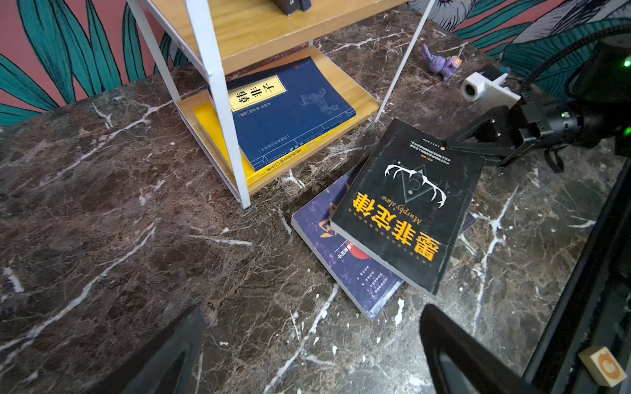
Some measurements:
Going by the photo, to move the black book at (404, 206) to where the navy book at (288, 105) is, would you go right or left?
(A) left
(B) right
(A)

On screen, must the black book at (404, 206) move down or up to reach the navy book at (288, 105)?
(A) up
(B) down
(A)

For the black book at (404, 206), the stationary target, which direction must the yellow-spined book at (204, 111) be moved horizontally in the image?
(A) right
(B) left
(A)

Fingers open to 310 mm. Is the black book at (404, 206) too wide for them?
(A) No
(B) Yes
(A)

